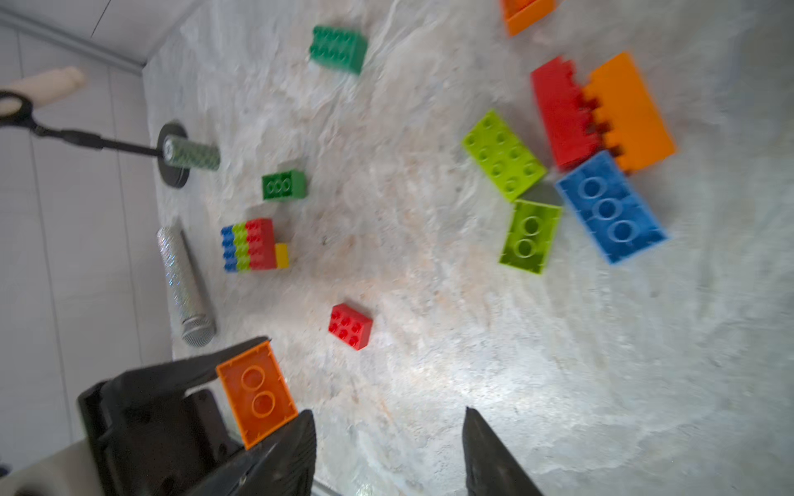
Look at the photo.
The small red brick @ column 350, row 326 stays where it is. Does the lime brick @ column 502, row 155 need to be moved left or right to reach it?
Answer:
left
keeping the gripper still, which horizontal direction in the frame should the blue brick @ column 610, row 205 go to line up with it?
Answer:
left
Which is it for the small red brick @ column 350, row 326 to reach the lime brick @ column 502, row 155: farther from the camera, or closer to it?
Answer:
closer
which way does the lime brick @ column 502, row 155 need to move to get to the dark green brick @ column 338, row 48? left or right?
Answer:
left
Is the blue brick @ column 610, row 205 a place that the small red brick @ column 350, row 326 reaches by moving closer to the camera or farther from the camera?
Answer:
closer
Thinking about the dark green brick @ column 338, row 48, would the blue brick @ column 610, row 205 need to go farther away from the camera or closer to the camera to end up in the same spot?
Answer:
farther
